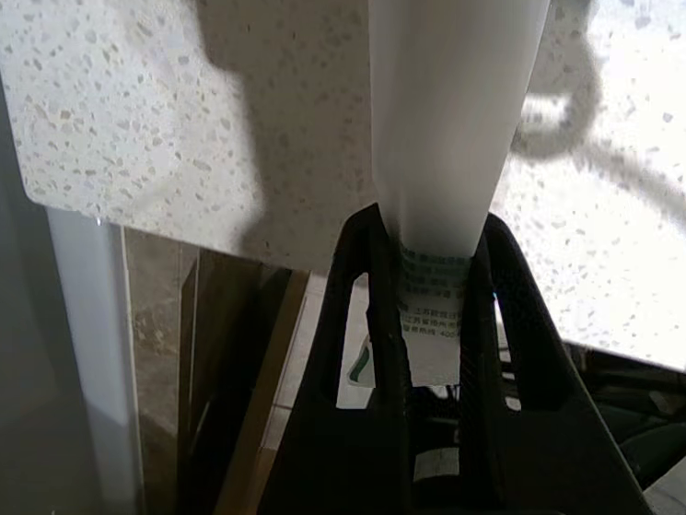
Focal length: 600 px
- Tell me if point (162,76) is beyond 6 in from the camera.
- Yes.
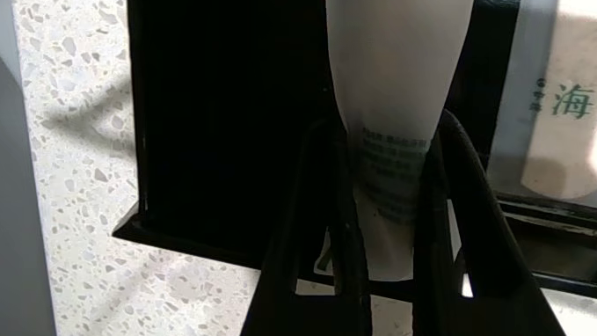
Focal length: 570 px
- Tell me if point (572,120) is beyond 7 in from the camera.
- No.
